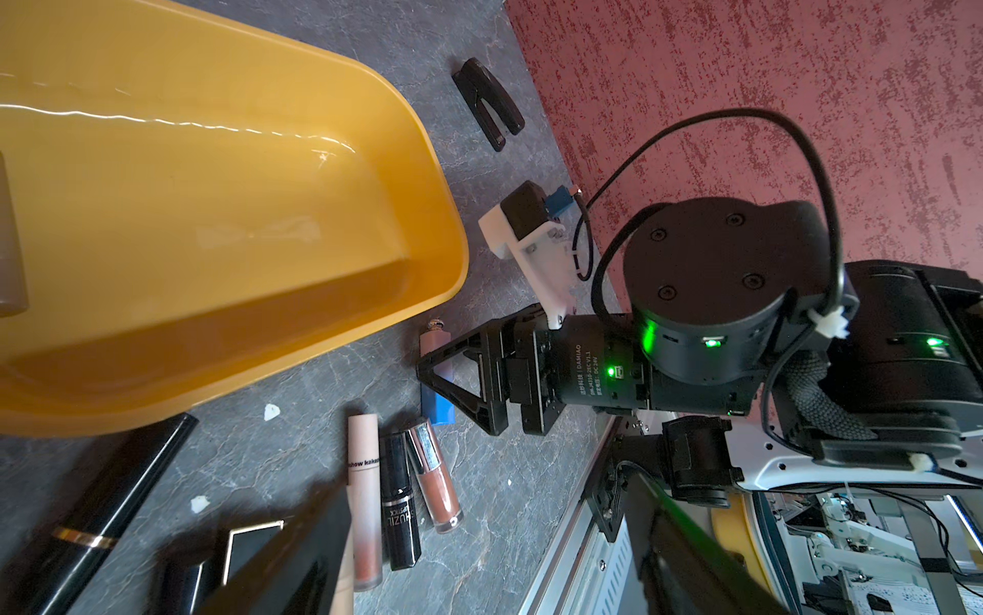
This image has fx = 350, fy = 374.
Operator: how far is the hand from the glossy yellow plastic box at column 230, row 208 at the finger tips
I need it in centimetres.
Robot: 22 centimetres
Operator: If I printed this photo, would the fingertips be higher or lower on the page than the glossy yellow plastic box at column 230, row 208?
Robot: lower
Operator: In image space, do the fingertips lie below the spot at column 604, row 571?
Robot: no
